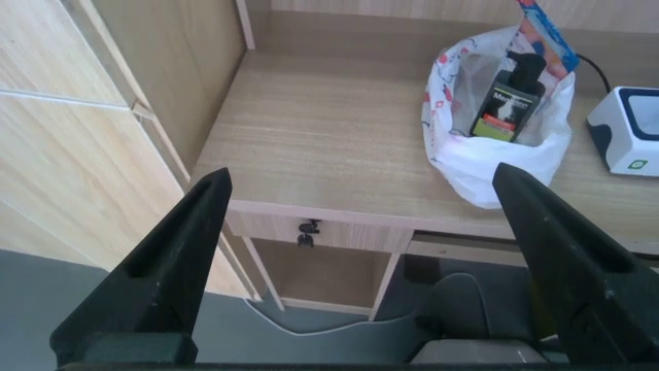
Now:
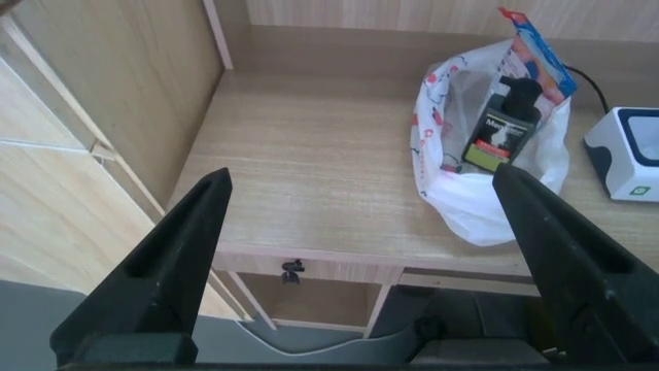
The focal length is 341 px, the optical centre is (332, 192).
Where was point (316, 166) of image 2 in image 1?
[333, 137]
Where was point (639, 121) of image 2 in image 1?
[639, 100]
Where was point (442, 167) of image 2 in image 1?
[451, 132]
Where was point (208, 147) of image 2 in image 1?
[232, 118]
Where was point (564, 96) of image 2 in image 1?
[567, 71]
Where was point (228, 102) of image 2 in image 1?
[250, 78]
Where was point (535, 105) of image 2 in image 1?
[540, 80]
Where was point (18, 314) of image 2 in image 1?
[38, 288]
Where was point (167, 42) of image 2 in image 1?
[199, 17]
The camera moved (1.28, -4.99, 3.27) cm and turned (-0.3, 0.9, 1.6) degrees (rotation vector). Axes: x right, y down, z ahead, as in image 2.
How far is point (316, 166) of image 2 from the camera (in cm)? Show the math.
Match in image 1: (333, 137)
Lens distortion: small
With the camera's turn undone = (333, 137) rotated by (0.3, -0.9, -1.6) degrees = (326, 135)
Parallax in y = 135 − 166 = -31 px
Pixels from centre = 135 − 192 = -57 px
Depth = (focal length × move down − pixels from centre × move ahead) ÷ parallax = (341 × (-4.99) − (-57) × 3.27) ÷ (-31) = (-1701.59 − (-186.39)) ÷ (-31) = -1515.2 ÷ (-31) = 48.9 cm
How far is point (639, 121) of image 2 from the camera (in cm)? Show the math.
Match in image 1: (639, 100)
Lens distortion: small
With the camera's turn undone = (639, 100) rotated by (0.3, -0.9, -1.6) degrees = (627, 91)
Parallax in y = 91 − 121 = -30 px
Pixels from centre = 91 − 192 = -101 px
Depth = (focal length × move down − pixels from centre × move ahead) ÷ parallax = (341 × (-4.99) − (-101) × 3.27) ÷ (-30) = (-1701.59 − (-330.27)) ÷ (-30) = -1371.32 ÷ (-30) = 45.7 cm
